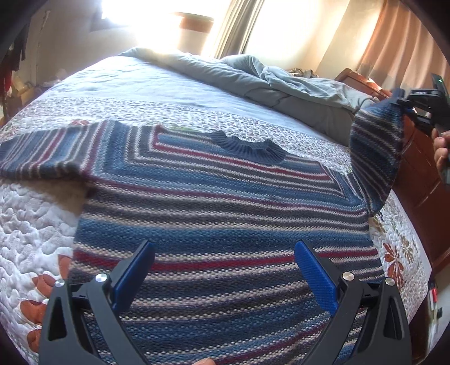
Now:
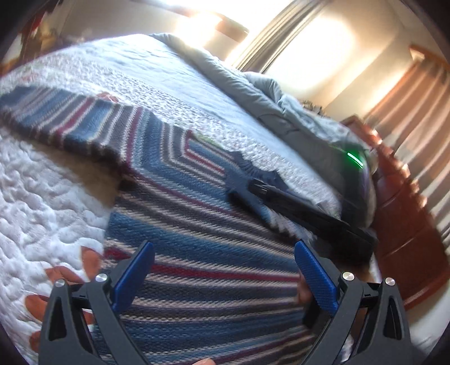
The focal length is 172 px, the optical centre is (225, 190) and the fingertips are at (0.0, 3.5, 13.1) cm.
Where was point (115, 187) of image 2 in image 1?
[84, 197]
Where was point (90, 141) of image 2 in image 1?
[57, 163]
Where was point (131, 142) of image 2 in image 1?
[94, 153]
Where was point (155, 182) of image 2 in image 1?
[116, 181]
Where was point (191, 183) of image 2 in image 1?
[157, 174]
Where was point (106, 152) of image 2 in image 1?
[68, 169]
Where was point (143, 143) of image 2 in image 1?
[107, 150]
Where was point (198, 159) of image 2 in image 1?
[168, 149]
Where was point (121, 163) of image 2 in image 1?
[81, 174]
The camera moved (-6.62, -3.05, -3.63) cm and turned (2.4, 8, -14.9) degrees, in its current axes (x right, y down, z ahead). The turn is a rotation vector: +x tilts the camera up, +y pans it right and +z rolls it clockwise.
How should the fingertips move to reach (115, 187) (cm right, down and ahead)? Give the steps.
In image 1: (84, 197)
Lens distortion: too large to triangulate
Depth ~ 16.8 cm
Right of the camera ~ -12.5 cm
Down from the camera ~ -0.3 cm
From the fingertips = (right, down, depth) - fingertips = (-12.5, -0.3, 16.8) - (0.0, 3.5, 13.1) = (-12.5, -3.8, 3.7) cm
If I closed now, would that point be between the fingertips? no
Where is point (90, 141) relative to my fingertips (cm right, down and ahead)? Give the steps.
In image 1: (57, 163)
Lens distortion: too large to triangulate
Depth ~ 16.1 cm
Right of the camera ~ -16.9 cm
Down from the camera ~ -6.3 cm
From the fingertips = (right, down, depth) - fingertips = (-16.9, -6.3, 16.1) - (0.0, 3.5, 13.1) = (-16.9, -9.8, 3.0) cm
If I closed now, would that point be between the fingertips? no
